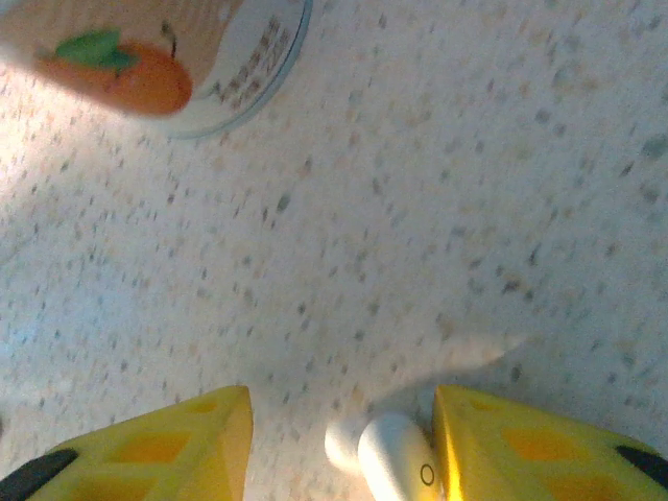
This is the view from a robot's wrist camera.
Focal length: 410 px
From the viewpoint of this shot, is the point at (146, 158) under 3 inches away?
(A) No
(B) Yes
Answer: A
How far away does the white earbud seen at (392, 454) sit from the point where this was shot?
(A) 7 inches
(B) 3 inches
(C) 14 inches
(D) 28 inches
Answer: B
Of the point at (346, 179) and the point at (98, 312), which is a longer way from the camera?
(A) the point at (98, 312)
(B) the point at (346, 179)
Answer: A
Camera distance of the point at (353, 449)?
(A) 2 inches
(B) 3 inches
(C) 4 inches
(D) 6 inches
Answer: C
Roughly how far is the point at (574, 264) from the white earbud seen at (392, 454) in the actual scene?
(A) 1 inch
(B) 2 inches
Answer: B
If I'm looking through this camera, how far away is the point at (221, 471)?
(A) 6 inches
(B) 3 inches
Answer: B
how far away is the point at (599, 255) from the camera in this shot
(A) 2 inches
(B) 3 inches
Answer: B
